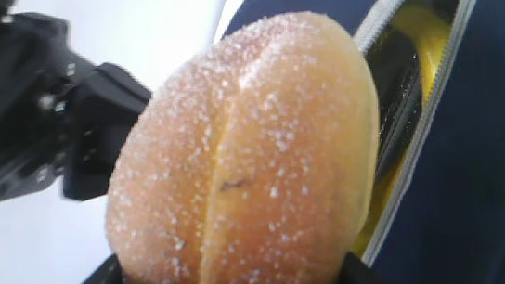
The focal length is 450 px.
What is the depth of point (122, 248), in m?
0.103
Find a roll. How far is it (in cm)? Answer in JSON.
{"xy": [241, 194], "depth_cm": 9.3}
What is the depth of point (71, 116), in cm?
23.1
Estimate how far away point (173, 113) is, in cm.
10.2
